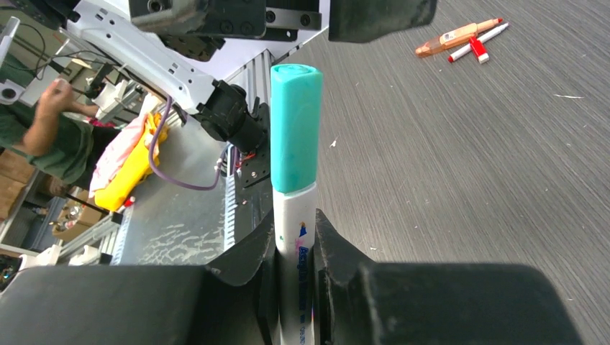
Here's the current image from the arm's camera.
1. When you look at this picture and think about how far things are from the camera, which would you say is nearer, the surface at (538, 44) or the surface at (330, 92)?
surface at (538, 44)
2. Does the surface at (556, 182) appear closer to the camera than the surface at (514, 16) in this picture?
yes
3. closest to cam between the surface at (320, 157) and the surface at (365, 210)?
surface at (365, 210)
